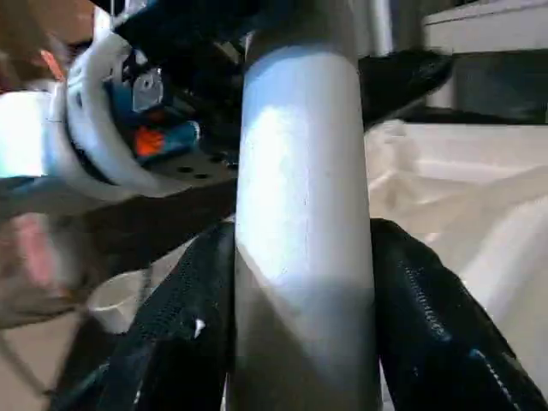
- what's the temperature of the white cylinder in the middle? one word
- Unknown
- Camera-to-point (372,296) range? Give it in cm.
- 8.5 cm
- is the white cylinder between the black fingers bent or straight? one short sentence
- It looks straight.
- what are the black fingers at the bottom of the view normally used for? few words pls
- gripping and holding objects
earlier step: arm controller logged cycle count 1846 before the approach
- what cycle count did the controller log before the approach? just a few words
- 1846 cycles
- the depth at the point located at (304,230)? Give it in cm.
- 8.3 cm
- Measure how far point (250,114) and the point located at (304,230) are from each other. Give it in cm.
- 4.3 cm
- Next: point (272,278) or point (286,56), which is closer to the camera?
- point (272,278)
